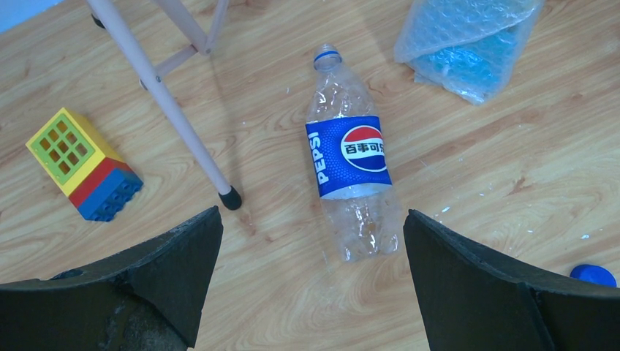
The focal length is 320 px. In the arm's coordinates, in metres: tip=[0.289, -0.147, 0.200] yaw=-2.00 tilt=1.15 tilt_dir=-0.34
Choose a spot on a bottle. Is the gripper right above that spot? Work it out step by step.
Bottle: pixel (360, 204)
Where the gripper would land: (343, 236)
Error right in the image ≈ 0.018 m
Error up in the image ≈ 0.029 m
Image right, in the arm's axes = (cos(yaw), sin(yaw)) = (cos(-2.00), sin(-2.00)) = (-0.416, -0.909)
Image up, in the arm's axes = (-sin(yaw), cos(yaw)) = (0.909, -0.416)
Move = error right · image right + error up · image up = 0.018 · (-0.416, -0.909) + 0.029 · (0.909, -0.416) = (0.019, -0.028) m
New position = tip + move = (0.289, -0.147) + (0.019, -0.028) = (0.308, -0.175) m
Length of the move = √(0.019² + (-0.028)²) = 0.034 m
Lined up (within 0.02 m)? 0.034 ≥ 0.02, so no
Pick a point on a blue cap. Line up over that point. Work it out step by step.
Blue cap: pixel (591, 273)
Where the gripper would land: (343, 236)
Error right in the image ≈ 0.216 m
Error up in the image ≈ -0.031 m
Image right, in the arm's axes = (cos(yaw), sin(yaw)) = (cos(-2.00), sin(-2.00)) = (-0.416, -0.909)
Image up, in the arm's axes = (-sin(yaw), cos(yaw)) = (0.909, -0.416)
Move = error right · image right + error up · image up = 0.216 · (-0.416, -0.909) + (-0.031) · (0.909, -0.416) = (-0.118, -0.183) m
New position = tip + move = (0.289, -0.147) + (-0.118, -0.183) = (0.171, -0.330) m
Length of the move = √((-0.118)² + (-0.183)²) = 0.218 m
Lined up before moving (within 0.02 m)? 0.218 ≥ 0.02, so no
